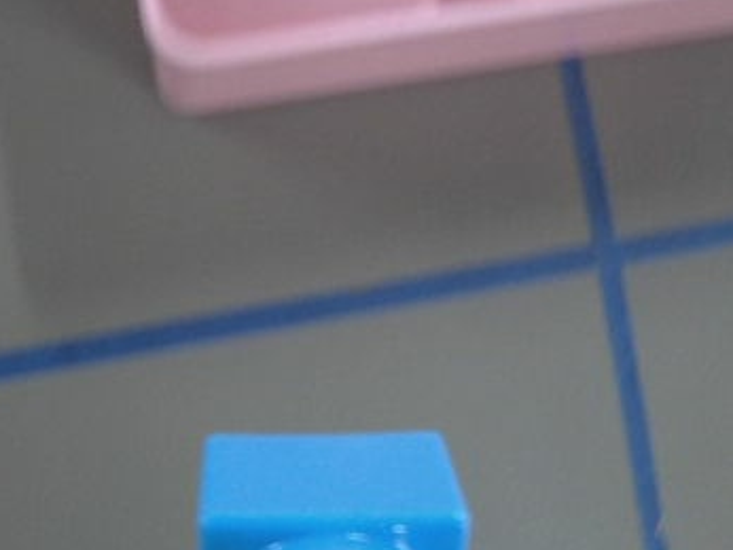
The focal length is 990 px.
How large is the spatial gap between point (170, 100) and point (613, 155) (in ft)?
0.569

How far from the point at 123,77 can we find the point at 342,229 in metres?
0.098

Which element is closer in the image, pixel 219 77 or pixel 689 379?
pixel 219 77

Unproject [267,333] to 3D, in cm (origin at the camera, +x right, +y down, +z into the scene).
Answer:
(-3.6, 2.2, 36.3)

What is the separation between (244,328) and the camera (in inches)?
14.20

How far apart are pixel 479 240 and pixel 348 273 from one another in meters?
0.053

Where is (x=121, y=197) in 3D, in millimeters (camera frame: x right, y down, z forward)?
(-89, -28, 352)

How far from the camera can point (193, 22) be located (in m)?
0.361

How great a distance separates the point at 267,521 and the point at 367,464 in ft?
0.064

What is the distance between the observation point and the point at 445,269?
14.99 inches

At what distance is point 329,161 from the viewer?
37.1cm

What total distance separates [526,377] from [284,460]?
0.834 feet

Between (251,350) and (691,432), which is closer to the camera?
(251,350)

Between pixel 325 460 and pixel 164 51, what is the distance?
21.0 cm

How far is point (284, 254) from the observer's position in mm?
366

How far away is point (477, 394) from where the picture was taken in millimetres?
381

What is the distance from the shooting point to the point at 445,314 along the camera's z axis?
38.0 centimetres

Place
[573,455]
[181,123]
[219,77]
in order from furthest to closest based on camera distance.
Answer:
[573,455] > [181,123] > [219,77]

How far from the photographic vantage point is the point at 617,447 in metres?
0.395

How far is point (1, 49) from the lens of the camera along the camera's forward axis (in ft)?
1.131

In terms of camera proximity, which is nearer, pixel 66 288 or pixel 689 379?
pixel 66 288

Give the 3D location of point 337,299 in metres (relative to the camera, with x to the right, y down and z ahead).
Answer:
(-0.011, 0.009, 0.370)

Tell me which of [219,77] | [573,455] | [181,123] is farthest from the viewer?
[573,455]
